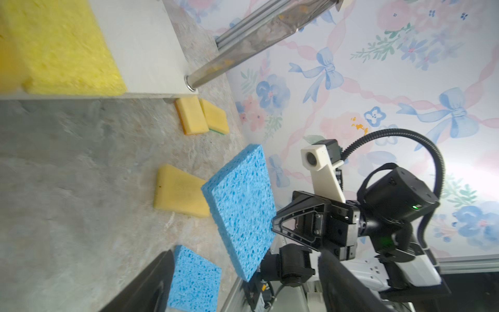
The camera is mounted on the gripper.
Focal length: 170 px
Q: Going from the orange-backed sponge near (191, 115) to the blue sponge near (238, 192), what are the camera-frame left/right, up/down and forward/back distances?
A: Right by 11.5 centimeters, then down by 12.3 centimeters, then back by 22.9 centimeters.
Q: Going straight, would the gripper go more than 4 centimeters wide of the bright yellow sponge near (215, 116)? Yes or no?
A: Yes.
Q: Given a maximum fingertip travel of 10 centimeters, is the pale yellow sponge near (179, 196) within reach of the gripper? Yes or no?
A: No.
